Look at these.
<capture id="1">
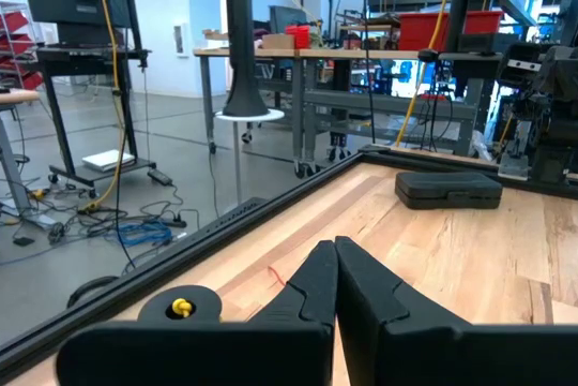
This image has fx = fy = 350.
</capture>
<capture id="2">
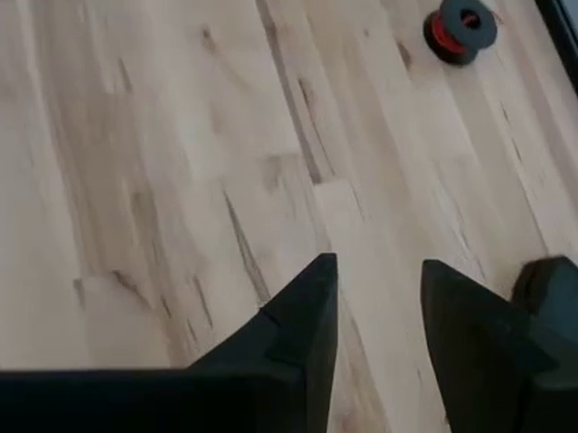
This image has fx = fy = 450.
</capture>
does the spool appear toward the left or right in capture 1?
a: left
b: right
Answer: a
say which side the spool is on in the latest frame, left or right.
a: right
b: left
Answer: a
